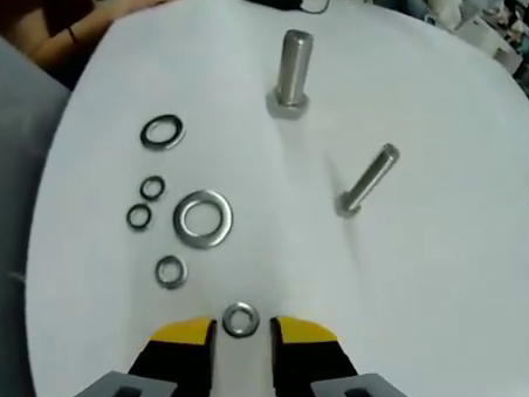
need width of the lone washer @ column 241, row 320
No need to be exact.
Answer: 2 cm.
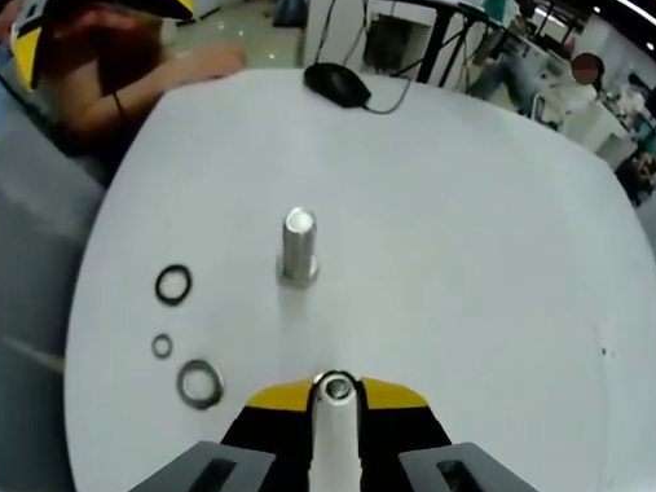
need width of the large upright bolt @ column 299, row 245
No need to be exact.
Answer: 2 cm.
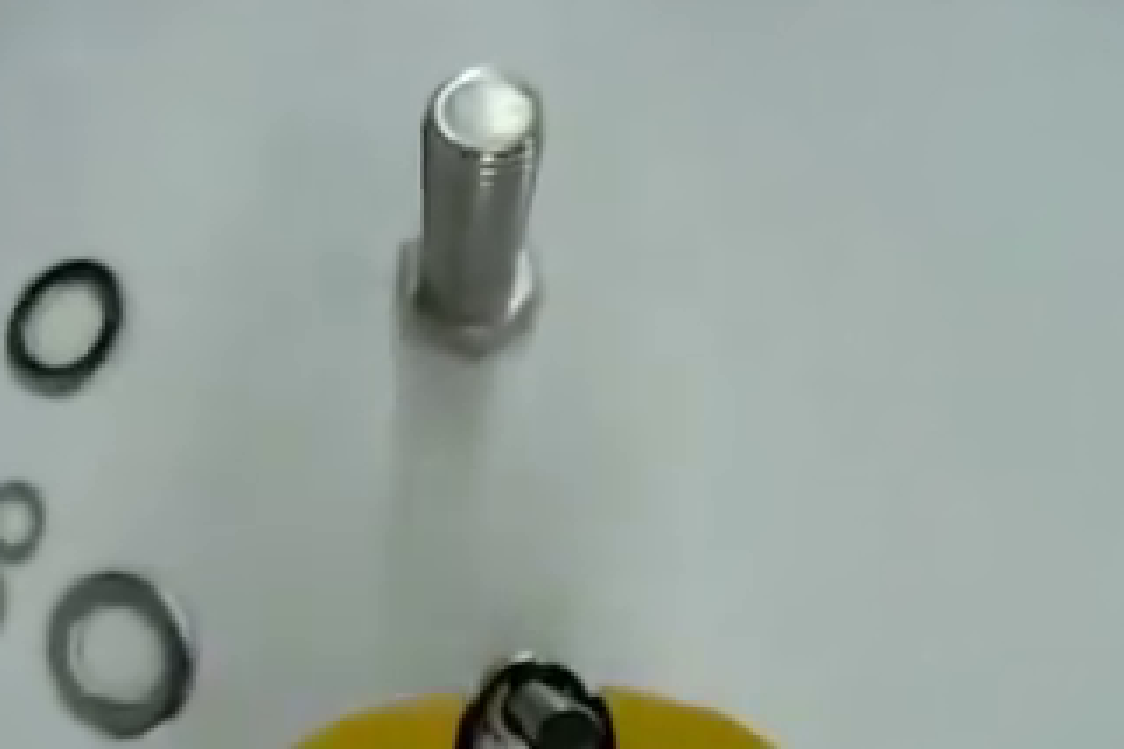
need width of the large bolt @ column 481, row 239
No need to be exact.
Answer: 2 cm.
